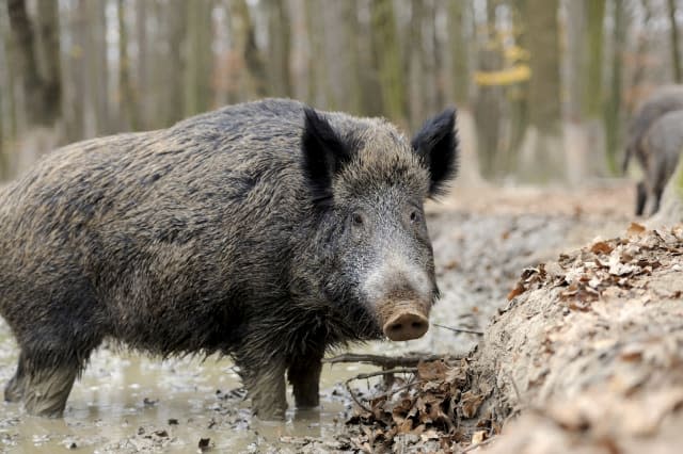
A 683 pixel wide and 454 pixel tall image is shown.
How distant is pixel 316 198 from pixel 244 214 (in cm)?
55

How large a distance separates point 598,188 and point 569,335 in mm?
15100

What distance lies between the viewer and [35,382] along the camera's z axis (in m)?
6.39

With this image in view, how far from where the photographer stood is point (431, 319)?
8984 mm

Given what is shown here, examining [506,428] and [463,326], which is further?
[463,326]

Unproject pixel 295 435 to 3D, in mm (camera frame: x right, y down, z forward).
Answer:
(-310, 1392, 5691)

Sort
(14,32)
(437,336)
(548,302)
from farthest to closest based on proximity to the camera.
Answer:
(14,32), (437,336), (548,302)

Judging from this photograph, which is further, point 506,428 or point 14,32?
point 14,32

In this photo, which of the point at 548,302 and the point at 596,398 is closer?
the point at 596,398

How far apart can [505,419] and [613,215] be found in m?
9.07

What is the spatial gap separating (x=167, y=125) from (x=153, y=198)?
615 inches

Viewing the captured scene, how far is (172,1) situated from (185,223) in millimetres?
18842

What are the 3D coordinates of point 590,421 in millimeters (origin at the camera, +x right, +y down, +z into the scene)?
(786, 614, 2689)

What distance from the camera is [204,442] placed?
541cm

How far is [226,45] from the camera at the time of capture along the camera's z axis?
53.1 metres

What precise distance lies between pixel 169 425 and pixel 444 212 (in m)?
9.06

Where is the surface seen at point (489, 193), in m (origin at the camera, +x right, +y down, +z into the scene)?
(3.06, -0.70, 17.69)

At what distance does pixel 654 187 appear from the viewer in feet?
37.5

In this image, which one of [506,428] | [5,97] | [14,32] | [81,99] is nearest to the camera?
[506,428]

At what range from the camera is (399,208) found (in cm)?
566

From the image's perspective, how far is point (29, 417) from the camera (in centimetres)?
640

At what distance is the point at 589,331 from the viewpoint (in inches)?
149

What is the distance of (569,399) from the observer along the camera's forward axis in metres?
3.01
